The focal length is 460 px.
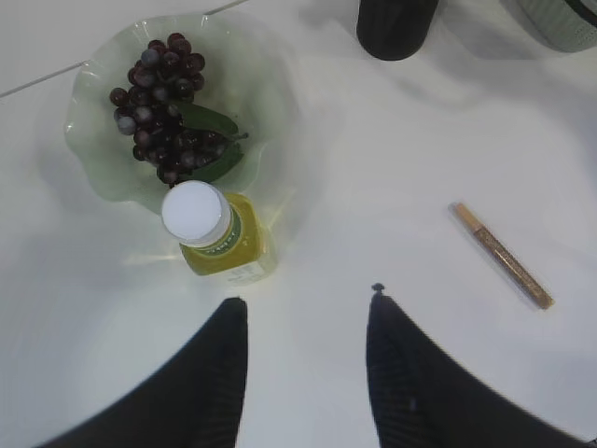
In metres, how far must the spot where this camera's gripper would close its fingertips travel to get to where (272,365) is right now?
0.355

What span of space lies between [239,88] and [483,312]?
0.347 metres

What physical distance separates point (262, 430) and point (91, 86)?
1.269 ft

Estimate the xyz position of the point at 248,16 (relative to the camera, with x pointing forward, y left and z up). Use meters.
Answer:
(0.553, 0.060, 0.230)

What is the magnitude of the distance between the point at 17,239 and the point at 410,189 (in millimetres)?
425

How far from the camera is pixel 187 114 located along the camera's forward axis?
1.413ft

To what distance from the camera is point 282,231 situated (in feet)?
1.595

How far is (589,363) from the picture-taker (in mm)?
441

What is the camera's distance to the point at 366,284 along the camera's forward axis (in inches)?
18.42

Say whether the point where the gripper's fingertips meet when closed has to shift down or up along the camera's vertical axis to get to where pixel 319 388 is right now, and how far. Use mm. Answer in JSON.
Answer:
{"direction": "down", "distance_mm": 142}

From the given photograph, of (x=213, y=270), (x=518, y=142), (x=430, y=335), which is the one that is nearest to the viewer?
(x=213, y=270)

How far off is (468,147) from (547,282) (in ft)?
0.516

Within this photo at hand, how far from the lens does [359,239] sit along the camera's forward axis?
0.480 meters

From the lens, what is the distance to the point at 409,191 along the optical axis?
0.490 metres

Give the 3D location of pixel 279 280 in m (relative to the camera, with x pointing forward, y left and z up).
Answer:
(0.473, 0.020, -0.074)

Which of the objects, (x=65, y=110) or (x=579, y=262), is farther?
(x=65, y=110)

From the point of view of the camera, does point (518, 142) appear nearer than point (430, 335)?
No

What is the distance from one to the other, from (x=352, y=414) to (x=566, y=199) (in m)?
0.309

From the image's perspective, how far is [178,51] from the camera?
462 millimetres

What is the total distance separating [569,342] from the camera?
44.6cm

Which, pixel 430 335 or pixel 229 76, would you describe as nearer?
pixel 430 335

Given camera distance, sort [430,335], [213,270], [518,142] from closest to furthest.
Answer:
[213,270] → [430,335] → [518,142]

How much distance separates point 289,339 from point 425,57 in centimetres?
34.8

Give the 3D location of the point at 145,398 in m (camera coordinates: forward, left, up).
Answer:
(0.074, 0.025, -0.030)

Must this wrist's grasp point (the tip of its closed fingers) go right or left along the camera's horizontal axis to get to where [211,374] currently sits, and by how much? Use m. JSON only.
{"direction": "left", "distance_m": 0.018}

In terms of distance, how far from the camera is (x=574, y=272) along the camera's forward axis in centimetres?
46.2

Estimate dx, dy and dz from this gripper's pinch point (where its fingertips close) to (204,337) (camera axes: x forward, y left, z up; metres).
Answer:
(-0.025, 0.022, 0.005)
